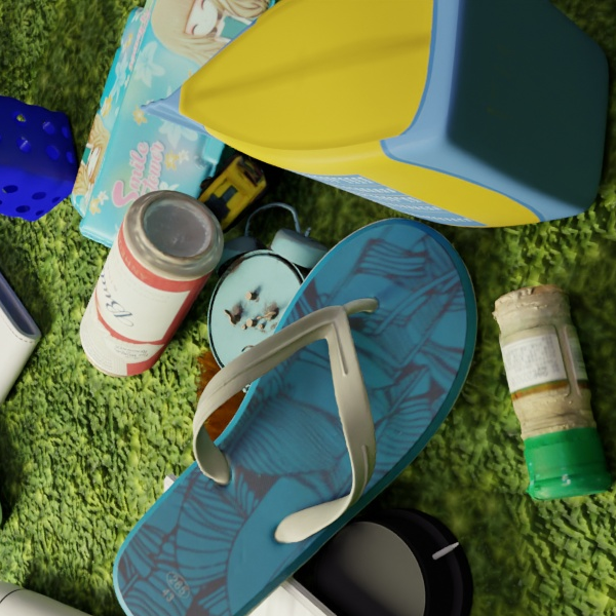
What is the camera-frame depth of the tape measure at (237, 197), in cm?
64.2
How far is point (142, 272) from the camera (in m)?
0.629
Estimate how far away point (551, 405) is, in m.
0.474
